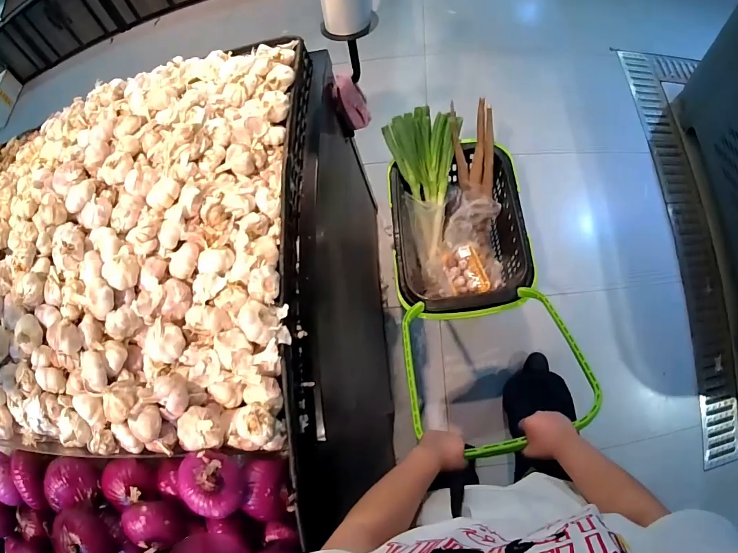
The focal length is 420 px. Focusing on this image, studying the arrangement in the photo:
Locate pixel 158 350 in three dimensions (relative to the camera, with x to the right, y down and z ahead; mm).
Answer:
(-302, 103, 537)

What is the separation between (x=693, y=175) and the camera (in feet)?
4.56

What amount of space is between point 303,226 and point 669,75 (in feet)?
6.53

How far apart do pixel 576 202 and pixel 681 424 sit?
99.6 centimetres

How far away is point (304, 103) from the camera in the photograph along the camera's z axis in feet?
2.64

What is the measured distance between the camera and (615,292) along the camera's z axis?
4.530 ft

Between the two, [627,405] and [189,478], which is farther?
[627,405]

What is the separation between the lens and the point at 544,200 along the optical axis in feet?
5.08

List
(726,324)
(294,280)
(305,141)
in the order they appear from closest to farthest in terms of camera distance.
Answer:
(294,280) < (305,141) < (726,324)

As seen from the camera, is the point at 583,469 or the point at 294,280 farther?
the point at 294,280

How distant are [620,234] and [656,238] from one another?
0.15 metres

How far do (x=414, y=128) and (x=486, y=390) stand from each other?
2.884 ft

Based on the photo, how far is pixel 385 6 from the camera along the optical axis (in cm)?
197.1

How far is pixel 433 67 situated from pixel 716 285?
1.57 metres

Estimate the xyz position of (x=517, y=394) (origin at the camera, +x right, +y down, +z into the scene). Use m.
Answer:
(0.461, 0.383, 1.255)

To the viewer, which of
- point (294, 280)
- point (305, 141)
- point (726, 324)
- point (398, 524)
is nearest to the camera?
point (398, 524)

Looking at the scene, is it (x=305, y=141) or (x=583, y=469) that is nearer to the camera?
(x=583, y=469)

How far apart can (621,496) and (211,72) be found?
38.19 inches

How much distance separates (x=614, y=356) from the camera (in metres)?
1.35

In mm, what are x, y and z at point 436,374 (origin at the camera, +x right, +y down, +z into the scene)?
(227, 343, 1436)

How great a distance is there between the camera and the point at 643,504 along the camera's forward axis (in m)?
0.37

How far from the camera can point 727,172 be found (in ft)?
3.86

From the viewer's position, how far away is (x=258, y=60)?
71.0cm
